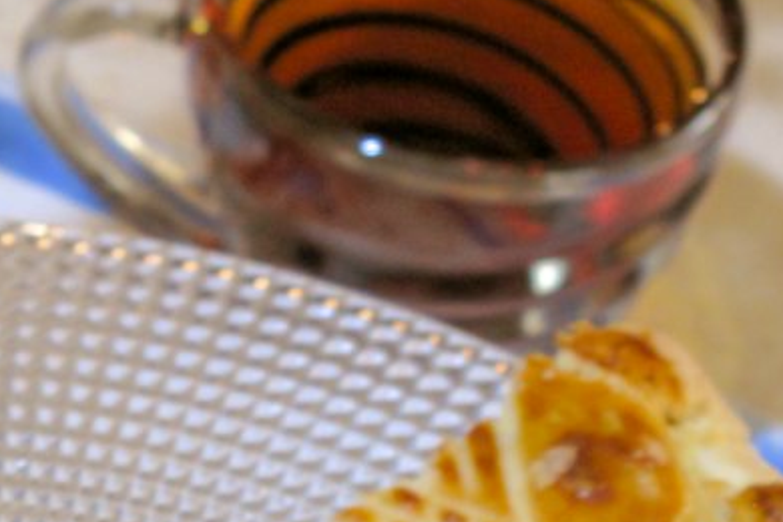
the glass mug at (426, 77) camera range = 54.5 centimetres
the mug handle at (103, 133) range from camera = 55.8 centimetres
measured depth of the brown liquid in mug at (466, 29) = 54.4 centimetres
sensor-to-spot at pixel (516, 105) distance = 54.0 centimetres
distance the brown liquid in mug at (466, 29) to the glass mug at (426, 77) = 0.9 centimetres
measured depth of the spot at pixel (543, 219) = 51.1 centimetres
viewer distance to the spot at pixel (442, 402) = 50.4 centimetres
the spot at pixel (29, 171) camera range = 57.1 centimetres
